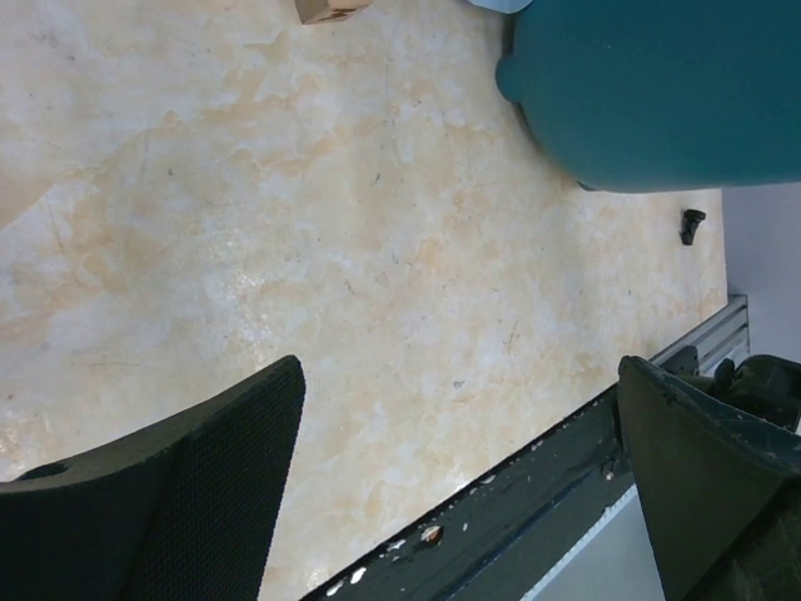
How deep is the bin near [735, 89] relative to the fingertips, in the gripper's pointing direction? Answer in m. Format: JSON
Answer:
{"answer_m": 0.201}
Is the bin near [735, 89] left or right of the gripper, and by how much? Answer in m. Format: JSON Positive means left.
Answer:
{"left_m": -0.152}
